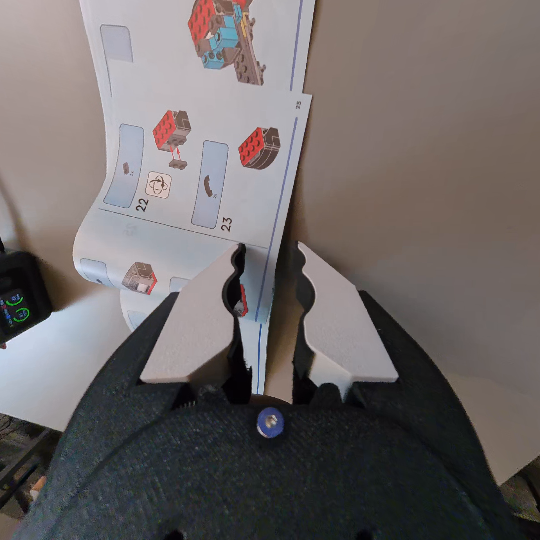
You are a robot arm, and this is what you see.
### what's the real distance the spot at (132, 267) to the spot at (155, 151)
8.1 cm.

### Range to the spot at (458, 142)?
12.9 cm.

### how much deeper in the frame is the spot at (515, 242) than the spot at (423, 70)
2.5 cm.

